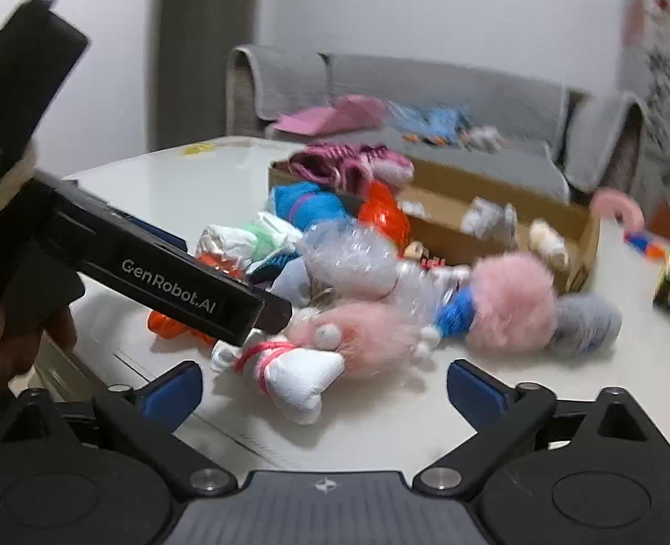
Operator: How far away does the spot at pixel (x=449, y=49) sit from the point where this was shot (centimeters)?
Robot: 160.7cm
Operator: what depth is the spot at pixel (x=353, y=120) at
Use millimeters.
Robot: 1407mm
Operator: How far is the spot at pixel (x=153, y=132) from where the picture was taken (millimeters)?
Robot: 1604mm
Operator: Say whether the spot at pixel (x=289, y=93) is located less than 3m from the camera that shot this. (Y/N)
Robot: Y
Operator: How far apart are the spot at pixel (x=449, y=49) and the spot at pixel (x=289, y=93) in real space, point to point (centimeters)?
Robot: 80.3cm
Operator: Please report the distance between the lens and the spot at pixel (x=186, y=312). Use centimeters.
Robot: 14.1cm
